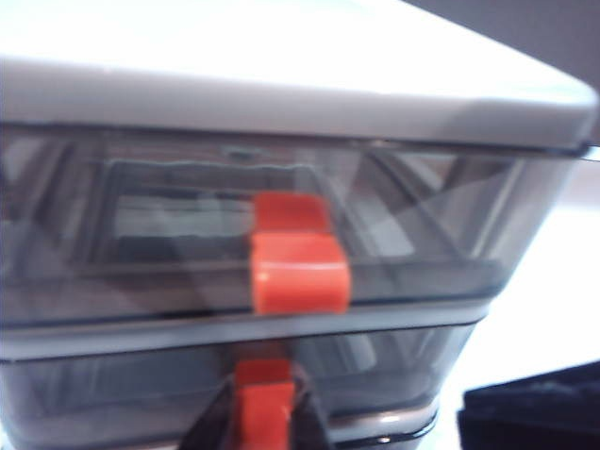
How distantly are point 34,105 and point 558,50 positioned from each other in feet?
1.539

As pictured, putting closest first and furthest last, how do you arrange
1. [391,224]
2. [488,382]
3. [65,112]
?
[65,112] < [391,224] < [488,382]

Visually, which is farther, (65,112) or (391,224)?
(391,224)

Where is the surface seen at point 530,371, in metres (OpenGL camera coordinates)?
(0.129, -0.082, -0.238)

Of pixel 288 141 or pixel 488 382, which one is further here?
pixel 488 382

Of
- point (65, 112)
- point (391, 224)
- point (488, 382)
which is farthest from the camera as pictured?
point (488, 382)

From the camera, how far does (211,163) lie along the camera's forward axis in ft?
0.253

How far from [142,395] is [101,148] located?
6.4 centimetres

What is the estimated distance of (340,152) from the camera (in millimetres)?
81

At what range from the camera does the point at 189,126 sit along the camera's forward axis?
7.2 cm

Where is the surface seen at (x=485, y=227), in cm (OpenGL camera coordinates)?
(4.3, -0.1, -9.8)

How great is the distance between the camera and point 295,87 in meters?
0.075

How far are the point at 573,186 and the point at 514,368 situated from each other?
1.056 feet

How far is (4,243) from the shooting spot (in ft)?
0.260

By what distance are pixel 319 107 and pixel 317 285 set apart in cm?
3.2

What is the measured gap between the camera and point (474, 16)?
380mm

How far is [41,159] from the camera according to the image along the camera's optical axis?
72 millimetres

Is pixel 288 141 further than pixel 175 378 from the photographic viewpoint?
No

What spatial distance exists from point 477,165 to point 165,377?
8.6 centimetres

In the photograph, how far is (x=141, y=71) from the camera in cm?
6.9

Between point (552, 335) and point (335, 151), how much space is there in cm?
25.1

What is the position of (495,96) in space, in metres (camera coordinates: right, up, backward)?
(0.039, 0.025, -0.085)

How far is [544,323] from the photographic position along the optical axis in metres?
0.274
